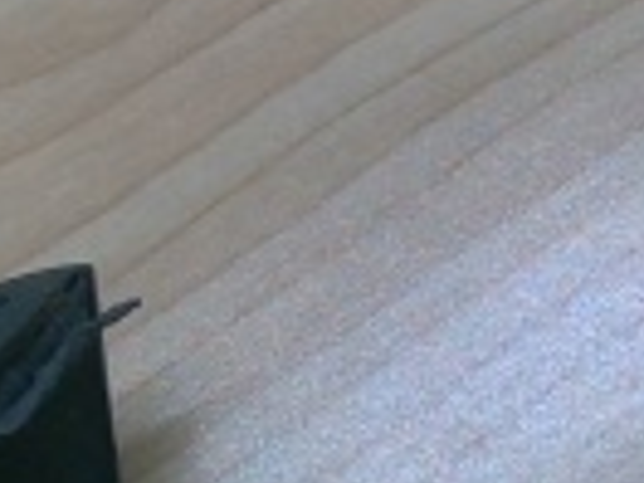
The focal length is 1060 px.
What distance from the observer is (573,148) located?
12.1 cm

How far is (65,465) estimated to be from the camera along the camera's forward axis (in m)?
0.08

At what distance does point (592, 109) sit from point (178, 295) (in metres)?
0.05

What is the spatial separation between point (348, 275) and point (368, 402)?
15 millimetres

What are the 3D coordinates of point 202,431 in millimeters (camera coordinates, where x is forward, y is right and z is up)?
(108, -12, -19)

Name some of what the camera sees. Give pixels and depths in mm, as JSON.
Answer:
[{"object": "wooden table", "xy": [578, 134], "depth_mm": 122}]

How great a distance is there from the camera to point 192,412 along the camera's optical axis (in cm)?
10.9

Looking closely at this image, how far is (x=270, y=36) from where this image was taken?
0.13 meters

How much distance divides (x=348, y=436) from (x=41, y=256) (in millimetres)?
40

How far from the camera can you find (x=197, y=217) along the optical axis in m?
0.12

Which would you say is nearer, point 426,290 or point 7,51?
point 426,290

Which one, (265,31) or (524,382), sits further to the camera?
(265,31)

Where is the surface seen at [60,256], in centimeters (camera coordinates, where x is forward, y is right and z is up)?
(12.0, -2.8, -0.2)

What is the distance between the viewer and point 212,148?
12.5cm

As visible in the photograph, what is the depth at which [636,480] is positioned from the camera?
0.10 m

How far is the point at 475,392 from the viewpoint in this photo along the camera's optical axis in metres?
0.11

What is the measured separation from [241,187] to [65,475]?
0.05 metres
